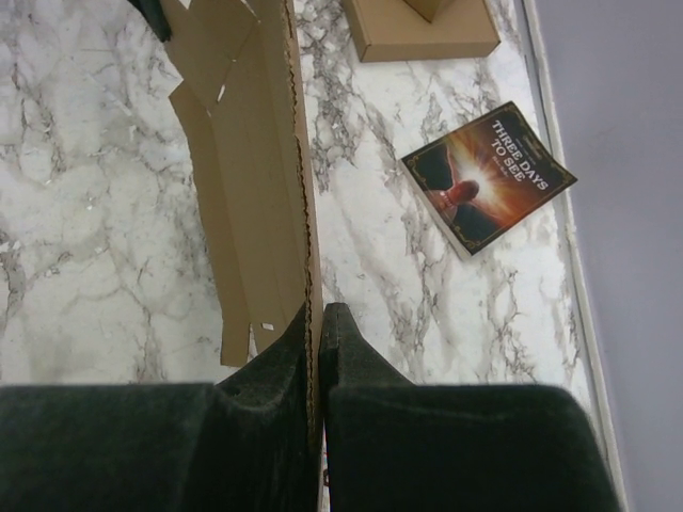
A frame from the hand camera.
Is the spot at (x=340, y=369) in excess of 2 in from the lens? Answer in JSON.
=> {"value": true}
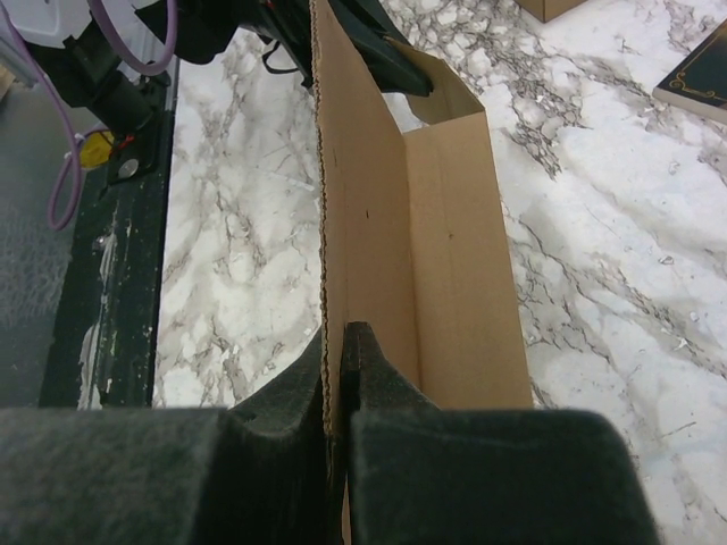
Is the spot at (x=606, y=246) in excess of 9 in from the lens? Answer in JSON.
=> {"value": true}
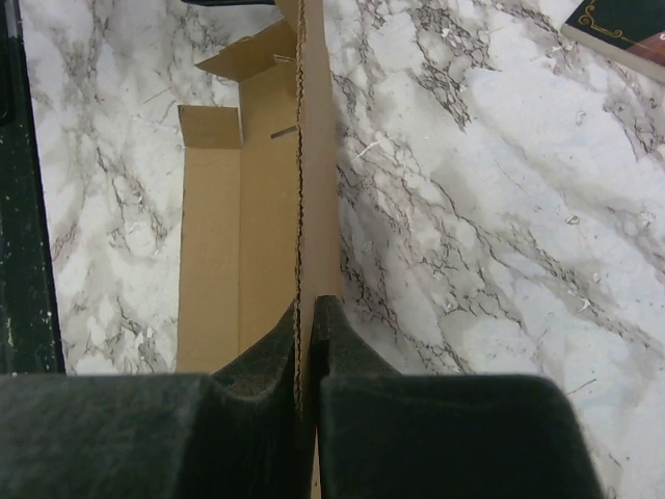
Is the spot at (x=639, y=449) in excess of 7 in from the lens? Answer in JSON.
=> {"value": true}
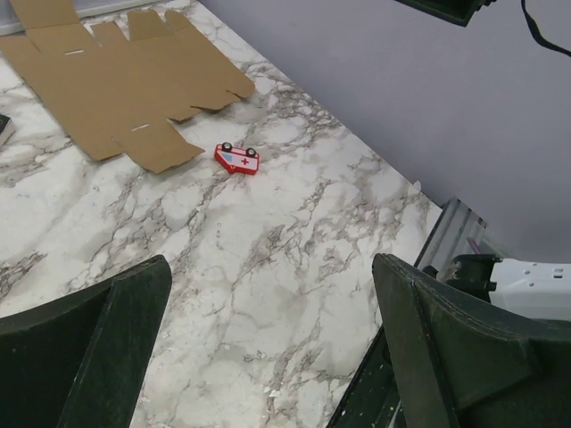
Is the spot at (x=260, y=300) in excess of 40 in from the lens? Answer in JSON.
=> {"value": false}
